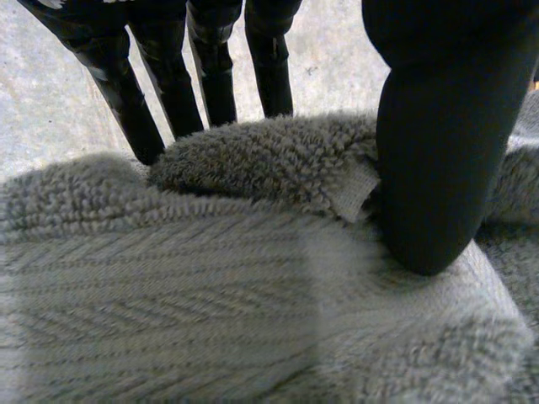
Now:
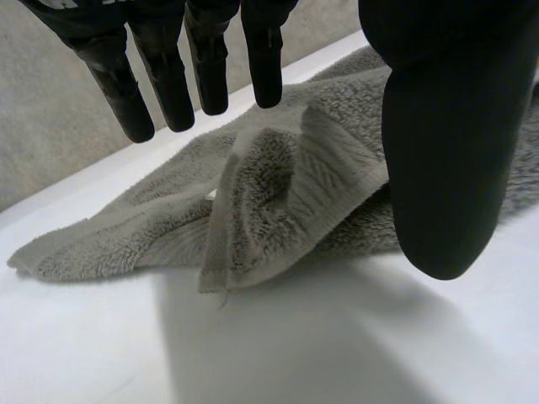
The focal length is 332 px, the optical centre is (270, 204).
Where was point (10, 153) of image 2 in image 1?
out of view
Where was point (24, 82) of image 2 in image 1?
out of view
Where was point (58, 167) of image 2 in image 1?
out of view
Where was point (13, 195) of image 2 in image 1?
out of view
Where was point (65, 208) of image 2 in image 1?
out of view
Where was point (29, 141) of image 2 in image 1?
out of view
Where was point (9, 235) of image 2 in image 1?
out of view
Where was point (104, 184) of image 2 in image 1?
out of view
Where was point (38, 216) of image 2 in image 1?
out of view
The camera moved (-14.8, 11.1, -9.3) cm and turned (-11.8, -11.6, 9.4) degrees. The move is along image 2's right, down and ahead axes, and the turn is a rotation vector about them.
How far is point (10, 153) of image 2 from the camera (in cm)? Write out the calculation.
Same point in image 1: out of view, so can't triangulate
Estimated depth ≈ 54.0 cm
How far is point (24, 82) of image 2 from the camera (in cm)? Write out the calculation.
Same point in image 1: out of view, so can't triangulate
Estimated depth ≈ 51.7 cm
